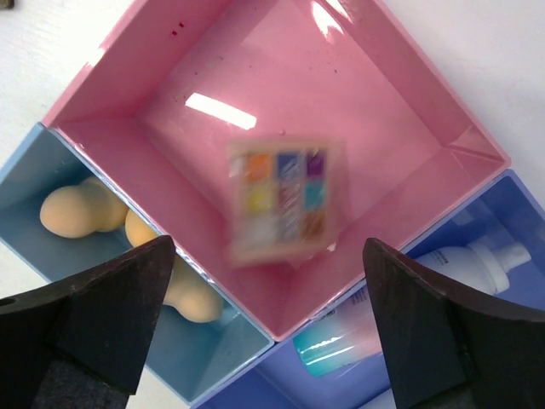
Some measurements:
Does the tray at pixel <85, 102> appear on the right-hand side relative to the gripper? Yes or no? No
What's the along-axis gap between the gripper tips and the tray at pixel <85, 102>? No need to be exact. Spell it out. Six centimetres
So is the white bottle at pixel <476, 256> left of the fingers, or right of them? Right
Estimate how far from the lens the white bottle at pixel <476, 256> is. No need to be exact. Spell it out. Twenty centimetres
